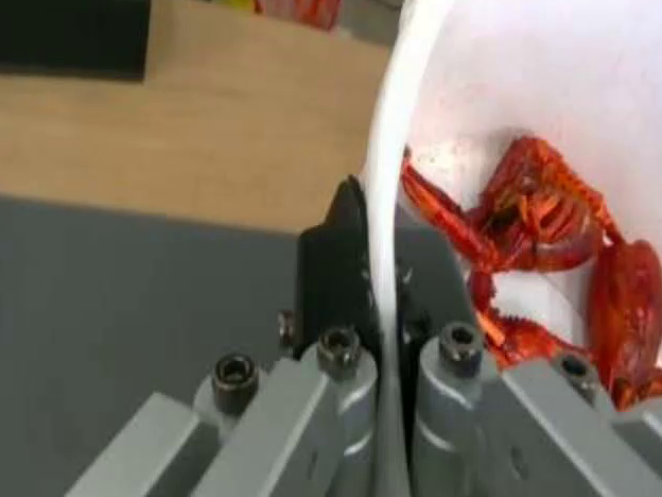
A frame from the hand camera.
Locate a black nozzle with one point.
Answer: I can't spot any black nozzle.
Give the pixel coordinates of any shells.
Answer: column 552, row 227
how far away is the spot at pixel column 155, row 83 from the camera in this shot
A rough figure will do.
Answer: 22 inches
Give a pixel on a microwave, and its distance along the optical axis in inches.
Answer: I can't see the microwave here.
